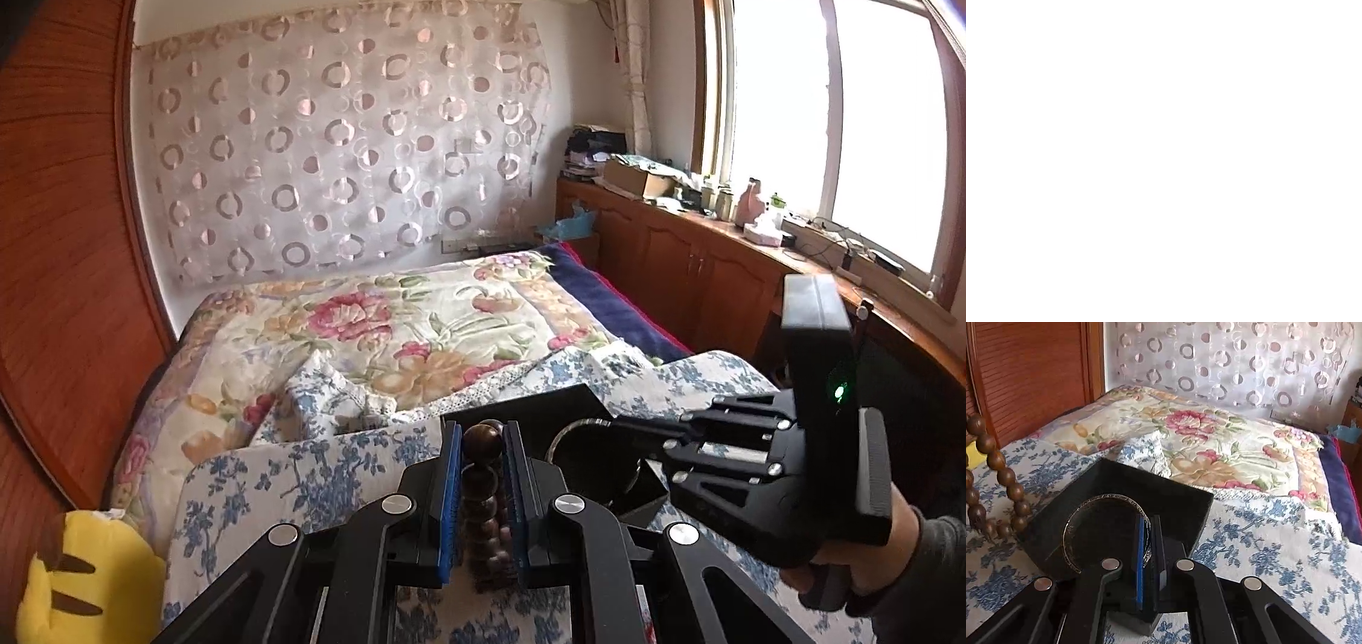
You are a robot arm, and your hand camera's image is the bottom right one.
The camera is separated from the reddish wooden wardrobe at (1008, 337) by 0.565 metres.
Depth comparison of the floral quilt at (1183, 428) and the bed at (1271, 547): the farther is the floral quilt.
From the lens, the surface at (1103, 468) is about 0.225 metres away.
